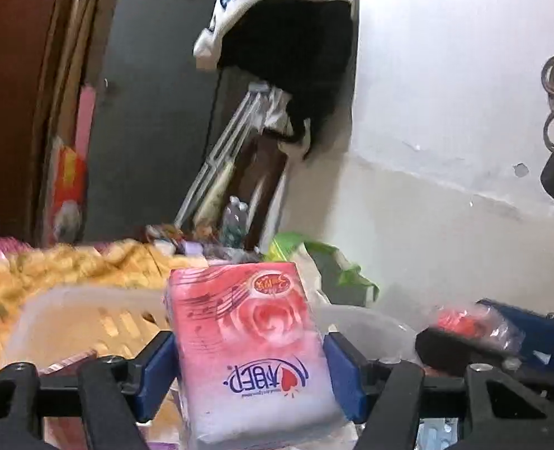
Which of the white wall at (446,129) or point (195,97) is the shorter distance from the camera? The white wall at (446,129).
Tell me the depth offset from the pink tissue pack at (250,346) to the white plastic basket at (70,313). 12.4 cm.
Point (395,15) closer than 300 cm to the lens? Yes.
Point (4,254) and point (529,273): which of them is farther from the lens? Point (4,254).
Report the depth value at point (173,242). 156.9 cm.
From where this photo was taken, how far away is point (397,160)? 107.2 cm.
What's the distance to point (222,368) from the camera position? 12.6 cm.
